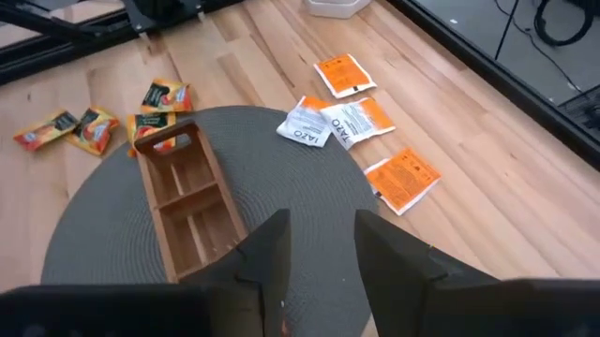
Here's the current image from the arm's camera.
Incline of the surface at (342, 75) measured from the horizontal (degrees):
1
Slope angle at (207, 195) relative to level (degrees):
90
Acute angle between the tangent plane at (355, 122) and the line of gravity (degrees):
80
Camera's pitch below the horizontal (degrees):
59
